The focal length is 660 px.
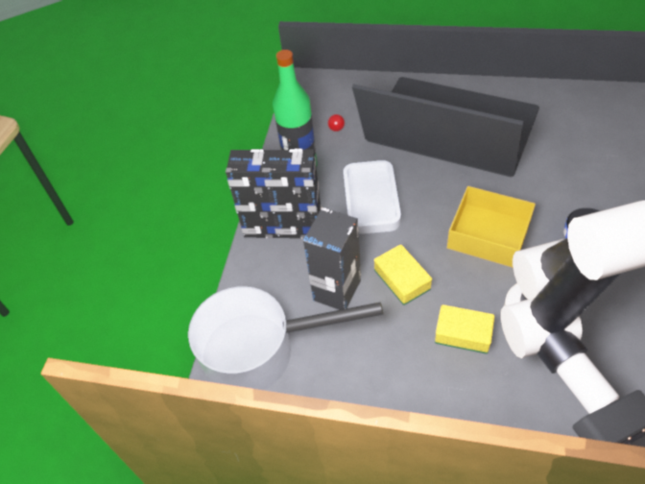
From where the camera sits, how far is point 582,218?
33.86 inches

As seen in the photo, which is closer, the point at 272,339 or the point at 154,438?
the point at 154,438

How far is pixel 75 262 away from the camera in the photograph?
214.3 cm

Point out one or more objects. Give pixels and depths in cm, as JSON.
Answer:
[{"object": "ball", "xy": [336, 123], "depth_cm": 150.7}, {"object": "sponge", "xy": [402, 275], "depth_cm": 123.9}, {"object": "laptop", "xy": [447, 124], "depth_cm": 131.1}, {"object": "bottle", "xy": [292, 108], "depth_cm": 130.7}]

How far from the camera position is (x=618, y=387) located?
1.120m

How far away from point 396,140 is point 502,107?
273 millimetres

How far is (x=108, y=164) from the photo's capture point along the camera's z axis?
2406 millimetres

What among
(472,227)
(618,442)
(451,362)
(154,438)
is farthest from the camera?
(472,227)

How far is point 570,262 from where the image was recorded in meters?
0.922

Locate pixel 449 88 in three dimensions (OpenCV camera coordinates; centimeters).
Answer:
(30.1, -36.3, 157.7)

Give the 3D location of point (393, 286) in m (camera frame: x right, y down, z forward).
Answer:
(0.132, 0.084, 1.244)

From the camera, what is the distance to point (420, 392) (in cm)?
113.9

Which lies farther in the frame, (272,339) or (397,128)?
(397,128)

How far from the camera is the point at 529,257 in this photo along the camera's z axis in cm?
106.5

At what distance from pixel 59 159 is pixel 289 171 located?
1.567m

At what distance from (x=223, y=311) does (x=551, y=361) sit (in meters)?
0.573

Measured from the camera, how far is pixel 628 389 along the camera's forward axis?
1.117 m

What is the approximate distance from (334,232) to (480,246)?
321 mm
